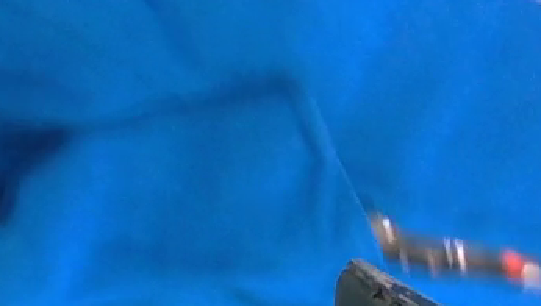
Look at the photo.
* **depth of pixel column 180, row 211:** 0.232m.
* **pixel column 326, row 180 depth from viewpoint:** 0.269m.
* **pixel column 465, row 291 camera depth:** 0.324m.
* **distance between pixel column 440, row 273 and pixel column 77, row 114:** 0.183m.
